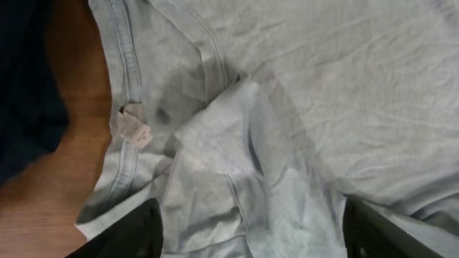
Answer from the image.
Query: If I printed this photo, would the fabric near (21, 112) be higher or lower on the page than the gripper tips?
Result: The fabric near (21, 112) is higher in the photo.
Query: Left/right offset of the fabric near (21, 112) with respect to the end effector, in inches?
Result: About 5.9 inches to the left, I think.
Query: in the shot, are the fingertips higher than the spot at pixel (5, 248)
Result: Yes.
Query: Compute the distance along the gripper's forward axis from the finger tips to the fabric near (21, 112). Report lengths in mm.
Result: 92 millimetres along the approach axis.
